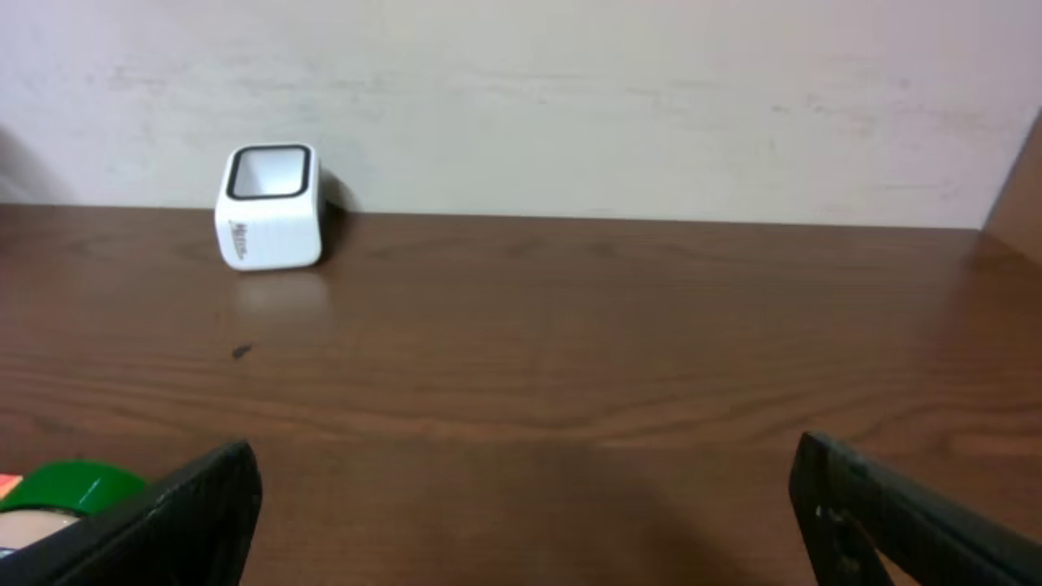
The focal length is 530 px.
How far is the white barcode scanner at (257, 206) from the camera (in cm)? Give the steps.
Physical size: about 8.9 cm
Edge pixels: (217, 206), (323, 206)
Size in the image = 323 - 217 = 106 px
Distance = focal length * physical size / size in the image = 530 * 8.9 / 106 = 44.5 cm
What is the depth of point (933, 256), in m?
0.545
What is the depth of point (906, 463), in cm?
30.6
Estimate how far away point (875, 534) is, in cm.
7.3
